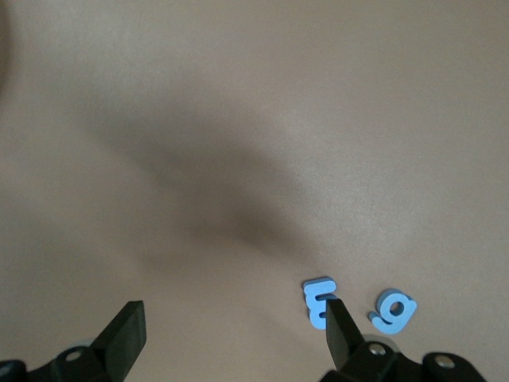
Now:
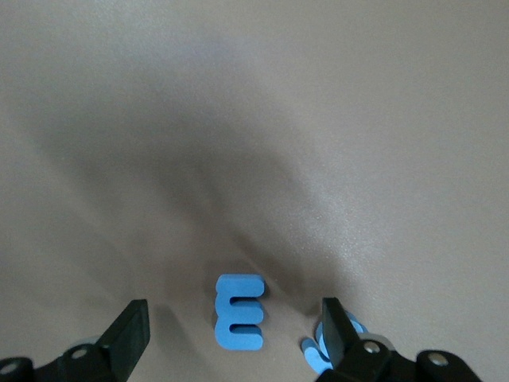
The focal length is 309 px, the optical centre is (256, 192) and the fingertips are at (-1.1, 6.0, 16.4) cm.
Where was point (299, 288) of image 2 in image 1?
[356, 278]
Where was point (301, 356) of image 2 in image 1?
[370, 324]
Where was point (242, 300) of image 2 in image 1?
[323, 296]
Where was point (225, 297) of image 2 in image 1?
[311, 296]
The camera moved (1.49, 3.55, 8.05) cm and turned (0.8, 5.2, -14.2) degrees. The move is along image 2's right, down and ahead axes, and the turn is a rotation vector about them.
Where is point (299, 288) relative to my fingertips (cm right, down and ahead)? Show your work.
In image 1: (356, 278)
Lens distortion: small, but the shift is too small to rely on once the turn is undone
Depth ≈ 15.6 cm
Right of the camera = (x - centre x) × depth / focal length = (299 - 256) × 15.6 / 309 = 2.2 cm
Down from the camera = (y - centre y) × depth / focal length = (288 - 192) × 15.6 / 309 = 4.8 cm
Offset = (right, down, depth) - fingertips = (2.2, 4.8, 15.6) - (-1.1, 6.0, 16.4) = (3.3, -1.2, -0.8) cm
If I closed now, would that point be between the fingertips? maybe
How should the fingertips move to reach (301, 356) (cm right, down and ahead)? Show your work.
In image 1: (370, 324)
Lens distortion: small, but the shift is too small to rely on once the turn is undone
Depth ≈ 15.8 cm
Right of the camera ≈ 2.4 cm
Down from the camera ≈ 8.5 cm
Offset = (right, down, depth) - fingertips = (2.4, 8.5, 15.8) - (-1.1, 6.0, 16.4) = (3.5, 2.5, -0.6) cm
If I closed now, would that point be between the fingertips? no
